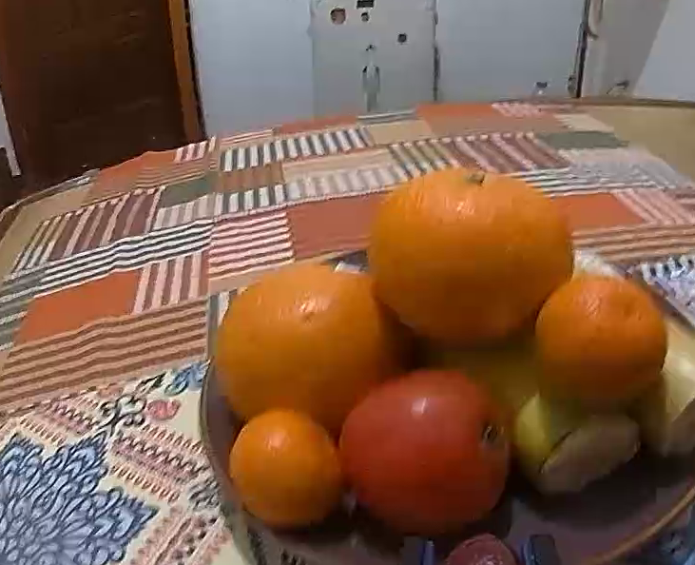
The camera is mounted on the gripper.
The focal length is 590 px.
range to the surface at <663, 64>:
172.2 cm
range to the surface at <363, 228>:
78.4 cm
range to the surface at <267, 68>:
196.4 cm
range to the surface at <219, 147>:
118.7 cm
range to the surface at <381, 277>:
17.4 cm
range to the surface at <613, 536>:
13.8 cm
